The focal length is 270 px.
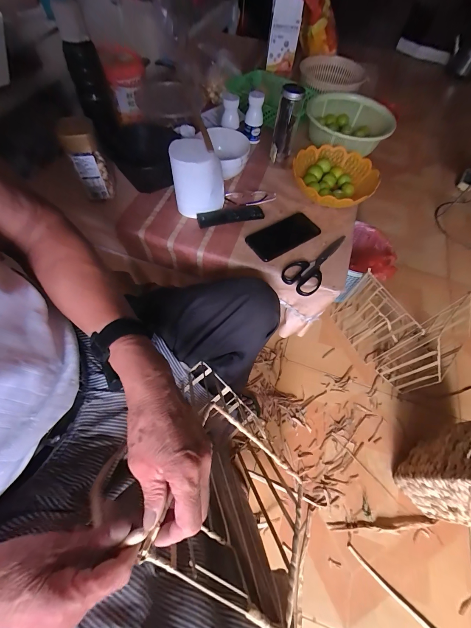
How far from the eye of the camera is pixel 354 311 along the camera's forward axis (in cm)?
99.3

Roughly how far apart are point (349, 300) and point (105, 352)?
2.927ft

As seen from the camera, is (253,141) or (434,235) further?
(434,235)

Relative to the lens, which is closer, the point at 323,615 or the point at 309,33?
the point at 323,615

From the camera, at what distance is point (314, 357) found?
3.011ft

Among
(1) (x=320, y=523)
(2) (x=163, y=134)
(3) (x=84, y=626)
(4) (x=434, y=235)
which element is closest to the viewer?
(3) (x=84, y=626)

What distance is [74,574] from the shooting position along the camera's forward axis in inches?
8.84

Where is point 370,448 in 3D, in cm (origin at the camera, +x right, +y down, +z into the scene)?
(40.1, 40.1, 79.3)

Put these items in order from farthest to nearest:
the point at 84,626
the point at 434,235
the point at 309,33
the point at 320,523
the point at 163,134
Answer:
the point at 434,235 → the point at 309,33 → the point at 320,523 → the point at 163,134 → the point at 84,626

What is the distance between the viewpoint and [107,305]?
0.304 meters

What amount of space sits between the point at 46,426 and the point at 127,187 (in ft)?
2.244

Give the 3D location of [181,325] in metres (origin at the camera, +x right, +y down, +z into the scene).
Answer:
(-0.091, 0.020, 0.449)

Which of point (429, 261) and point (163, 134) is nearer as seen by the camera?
point (163, 134)

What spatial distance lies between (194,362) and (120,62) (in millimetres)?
857

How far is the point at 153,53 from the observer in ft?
3.244

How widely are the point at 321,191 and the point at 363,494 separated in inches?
31.60

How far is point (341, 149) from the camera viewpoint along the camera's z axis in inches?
26.40

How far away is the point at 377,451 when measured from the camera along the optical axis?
792 millimetres

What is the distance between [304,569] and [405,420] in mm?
509

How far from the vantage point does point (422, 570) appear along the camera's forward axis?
0.667 meters

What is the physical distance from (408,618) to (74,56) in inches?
56.50

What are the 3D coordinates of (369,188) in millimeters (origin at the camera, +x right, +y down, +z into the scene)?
(314, -294, 624)

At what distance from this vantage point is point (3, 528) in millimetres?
273
